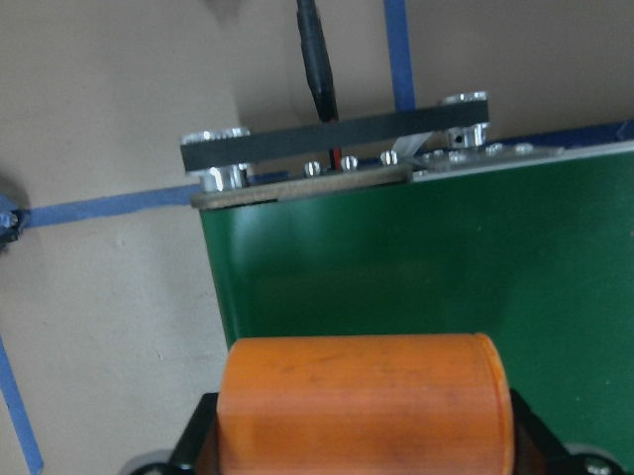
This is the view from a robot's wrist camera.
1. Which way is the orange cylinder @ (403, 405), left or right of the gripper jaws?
right
